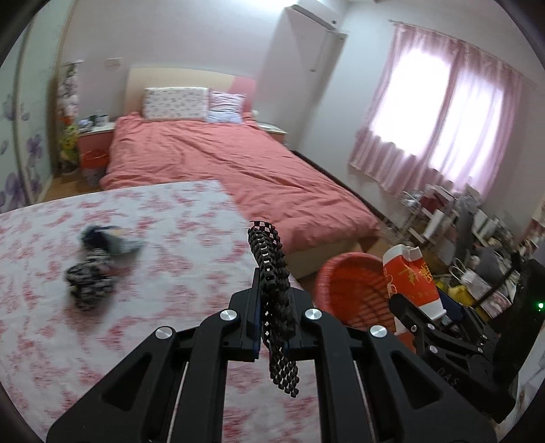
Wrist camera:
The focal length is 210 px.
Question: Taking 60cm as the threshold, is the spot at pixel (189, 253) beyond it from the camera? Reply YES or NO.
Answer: NO

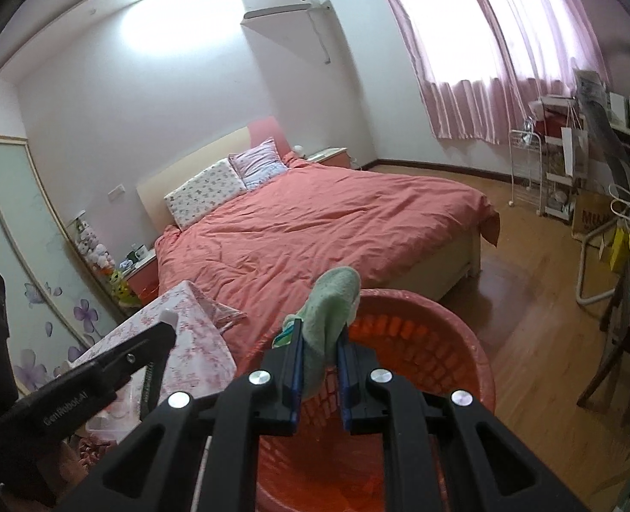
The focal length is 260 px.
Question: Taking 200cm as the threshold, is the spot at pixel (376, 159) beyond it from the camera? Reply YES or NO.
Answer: YES

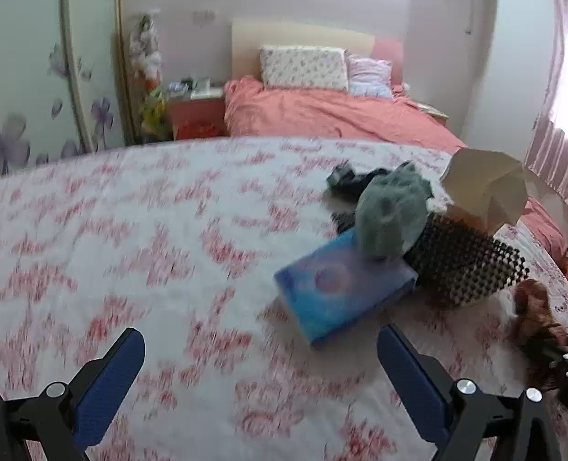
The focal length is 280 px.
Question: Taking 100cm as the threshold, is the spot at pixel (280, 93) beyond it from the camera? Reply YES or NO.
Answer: YES

